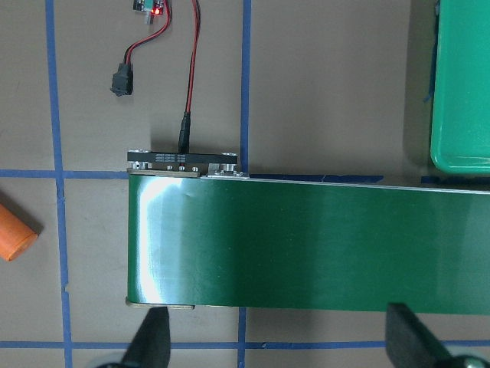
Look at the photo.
left or right from the gripper to the plain orange cylinder = left
end effector approach offset of the plain orange cylinder (cm) = 28.3
